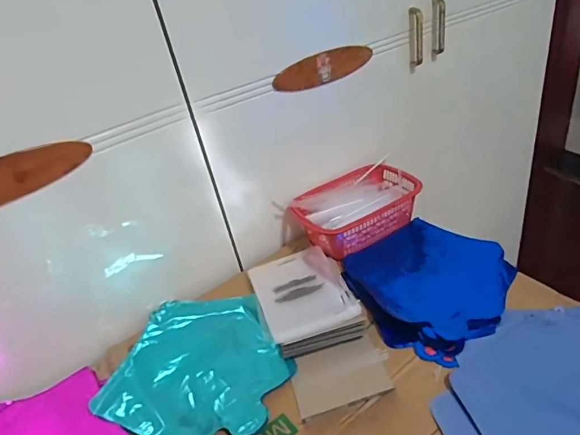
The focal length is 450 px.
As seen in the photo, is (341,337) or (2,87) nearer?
(341,337)

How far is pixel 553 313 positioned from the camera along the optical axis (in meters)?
0.565

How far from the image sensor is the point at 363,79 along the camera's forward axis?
55.24 inches

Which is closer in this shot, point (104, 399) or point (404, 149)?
point (104, 399)

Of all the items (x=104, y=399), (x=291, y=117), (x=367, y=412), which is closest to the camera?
(x=367, y=412)

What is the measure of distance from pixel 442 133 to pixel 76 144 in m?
1.058

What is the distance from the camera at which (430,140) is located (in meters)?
1.360

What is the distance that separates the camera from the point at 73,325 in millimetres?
670

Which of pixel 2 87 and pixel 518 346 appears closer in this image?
pixel 518 346

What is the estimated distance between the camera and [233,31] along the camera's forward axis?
0.766 meters

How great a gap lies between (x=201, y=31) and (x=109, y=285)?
42.1 cm

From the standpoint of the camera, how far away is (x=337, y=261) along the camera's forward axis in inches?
29.64

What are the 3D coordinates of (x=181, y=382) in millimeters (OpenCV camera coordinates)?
(-131, 209, 603)

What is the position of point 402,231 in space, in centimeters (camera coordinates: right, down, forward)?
(20.7, 2.4, 78.5)

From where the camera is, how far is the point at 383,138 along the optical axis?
1.482 m

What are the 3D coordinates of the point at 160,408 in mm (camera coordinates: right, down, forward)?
(-149, 228, 574)

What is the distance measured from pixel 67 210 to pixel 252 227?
27.0 centimetres

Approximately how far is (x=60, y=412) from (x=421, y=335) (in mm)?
457

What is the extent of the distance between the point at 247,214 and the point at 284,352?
0.254 m

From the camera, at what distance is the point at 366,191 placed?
0.795m

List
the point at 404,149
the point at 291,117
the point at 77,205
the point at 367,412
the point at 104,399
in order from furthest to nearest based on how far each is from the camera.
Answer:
the point at 404,149 → the point at 291,117 → the point at 77,205 → the point at 104,399 → the point at 367,412

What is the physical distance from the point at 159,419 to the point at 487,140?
109.2cm

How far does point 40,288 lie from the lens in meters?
0.645
